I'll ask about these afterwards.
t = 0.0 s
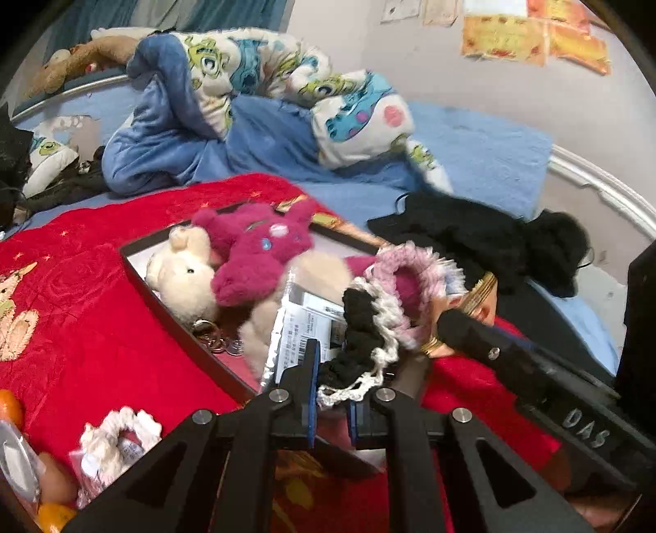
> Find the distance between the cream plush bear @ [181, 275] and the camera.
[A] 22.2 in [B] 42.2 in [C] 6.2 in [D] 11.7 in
[C]
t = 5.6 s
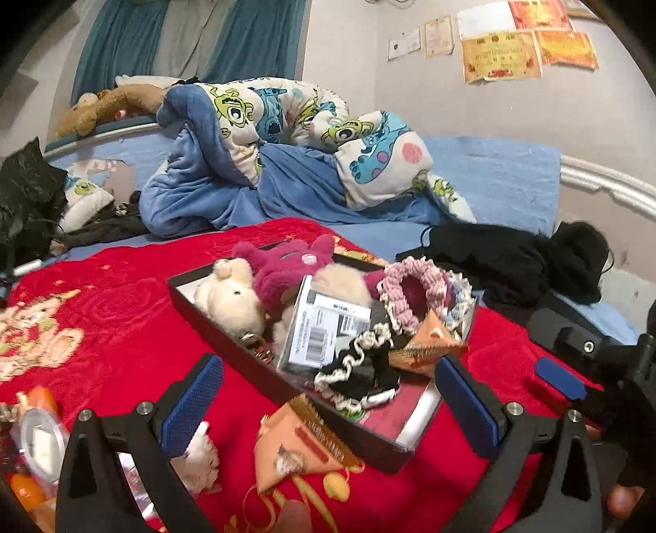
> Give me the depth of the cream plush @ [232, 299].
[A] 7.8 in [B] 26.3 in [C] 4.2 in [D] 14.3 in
[A]
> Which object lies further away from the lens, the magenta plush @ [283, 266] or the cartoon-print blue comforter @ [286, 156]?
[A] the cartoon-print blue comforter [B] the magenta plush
[A]
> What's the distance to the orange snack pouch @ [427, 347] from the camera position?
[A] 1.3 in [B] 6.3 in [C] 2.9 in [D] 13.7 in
[B]
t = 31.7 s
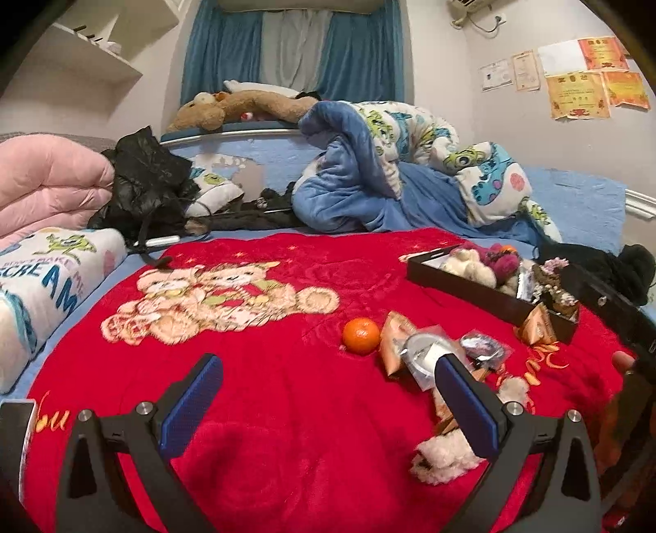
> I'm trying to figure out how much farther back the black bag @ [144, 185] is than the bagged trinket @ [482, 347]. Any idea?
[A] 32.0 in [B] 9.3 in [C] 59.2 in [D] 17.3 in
[D]
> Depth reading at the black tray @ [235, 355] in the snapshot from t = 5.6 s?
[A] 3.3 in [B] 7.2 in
[B]
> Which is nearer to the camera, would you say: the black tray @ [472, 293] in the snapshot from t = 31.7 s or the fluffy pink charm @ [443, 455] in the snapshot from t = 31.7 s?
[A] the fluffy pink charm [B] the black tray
[A]
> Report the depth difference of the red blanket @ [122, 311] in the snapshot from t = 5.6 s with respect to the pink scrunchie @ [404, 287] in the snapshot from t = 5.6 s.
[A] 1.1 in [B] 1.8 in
[B]
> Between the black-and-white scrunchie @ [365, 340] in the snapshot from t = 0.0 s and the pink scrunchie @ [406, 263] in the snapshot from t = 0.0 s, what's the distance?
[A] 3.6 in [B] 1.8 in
[A]
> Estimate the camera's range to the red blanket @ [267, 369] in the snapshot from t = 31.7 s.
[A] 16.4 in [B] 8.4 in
[B]
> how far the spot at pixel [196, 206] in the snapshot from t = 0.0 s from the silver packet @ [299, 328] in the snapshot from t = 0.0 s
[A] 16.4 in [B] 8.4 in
[A]
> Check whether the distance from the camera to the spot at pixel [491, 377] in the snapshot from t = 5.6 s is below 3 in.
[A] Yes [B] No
[B]
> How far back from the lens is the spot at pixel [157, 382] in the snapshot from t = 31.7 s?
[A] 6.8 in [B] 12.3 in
[A]
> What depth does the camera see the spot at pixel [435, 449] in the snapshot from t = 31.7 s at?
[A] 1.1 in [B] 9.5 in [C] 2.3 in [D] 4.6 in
[D]
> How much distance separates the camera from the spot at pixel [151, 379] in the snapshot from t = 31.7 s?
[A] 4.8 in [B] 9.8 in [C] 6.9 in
[C]
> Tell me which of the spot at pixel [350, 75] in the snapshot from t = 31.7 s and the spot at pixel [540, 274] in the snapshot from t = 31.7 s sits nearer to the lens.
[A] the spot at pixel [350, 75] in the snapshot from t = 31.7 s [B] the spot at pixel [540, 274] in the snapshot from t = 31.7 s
[B]
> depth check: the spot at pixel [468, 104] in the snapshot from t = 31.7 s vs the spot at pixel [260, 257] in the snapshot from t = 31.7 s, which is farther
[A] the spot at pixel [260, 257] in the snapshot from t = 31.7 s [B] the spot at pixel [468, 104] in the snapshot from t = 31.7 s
[B]
